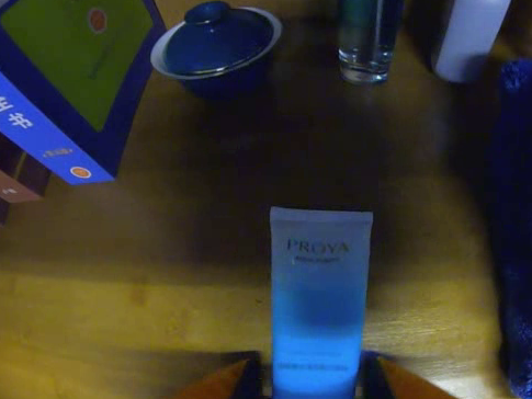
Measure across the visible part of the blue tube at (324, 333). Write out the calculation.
Real span ≈ 3.4 cm
Edges: (271, 333), (362, 333)
Apparent span = 362 − 271 = 91 px
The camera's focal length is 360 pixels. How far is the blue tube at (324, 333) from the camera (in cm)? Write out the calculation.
Depth = focal length × real span / apparent span = 360 × 3.4 / 91 = 13.5 cm
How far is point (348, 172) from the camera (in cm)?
18.6
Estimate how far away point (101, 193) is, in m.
0.190
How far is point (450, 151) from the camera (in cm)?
18.9
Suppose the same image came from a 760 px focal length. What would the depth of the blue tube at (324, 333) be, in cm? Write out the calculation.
Depth = focal length × real span / apparent span = 760 × 3.4 / 91 = 28.4 cm
